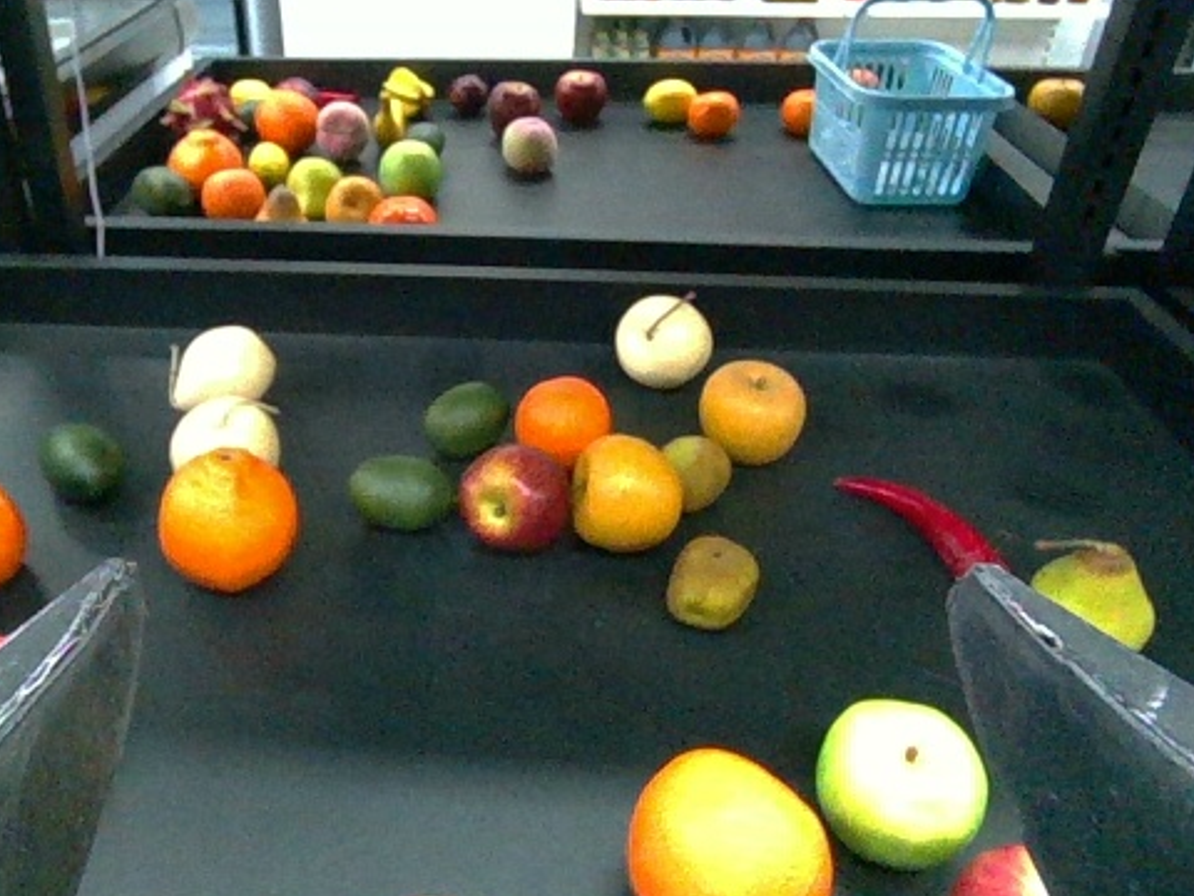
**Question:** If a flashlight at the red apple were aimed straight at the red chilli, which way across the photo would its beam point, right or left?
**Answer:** right

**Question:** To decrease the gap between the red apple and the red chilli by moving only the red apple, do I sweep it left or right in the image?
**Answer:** right

